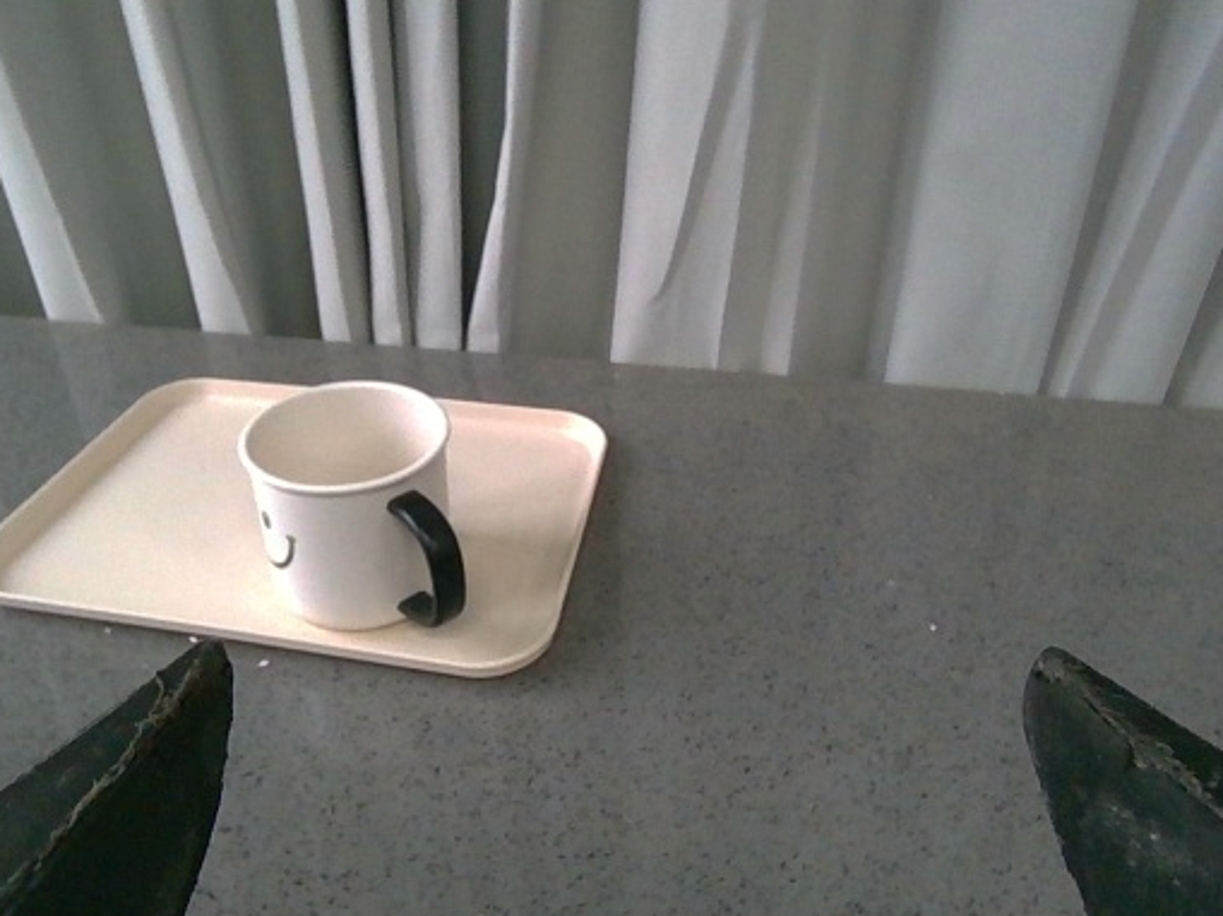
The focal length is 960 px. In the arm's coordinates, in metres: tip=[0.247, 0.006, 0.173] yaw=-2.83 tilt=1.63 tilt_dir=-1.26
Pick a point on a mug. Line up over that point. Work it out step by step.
Mug: pixel (347, 501)
Where the gripper would land: below the image
Error right in the image ≈ -0.097 m
Error up in the image ≈ 0.270 m
Image right, in the arm's axes = (cos(yaw), sin(yaw)) = (cos(-2.83), sin(-2.83)) = (-0.952, -0.307)
Image up, in the arm's axes = (-sin(yaw), cos(yaw)) = (0.307, -0.952)
Move = error right × image right + error up × image up = -0.097 × (-0.952, -0.307) + 0.270 × (0.307, -0.952) = (0.175, -0.227) m
Target = tip + move = (0.247, 0.006) + (0.175, -0.227) = (0.422, -0.221) m
Distance to move = √(0.175² + (-0.227)²) = 0.287 m
Lined up before the move (within 0.02 m)? 0.287 ≥ 0.02, so no
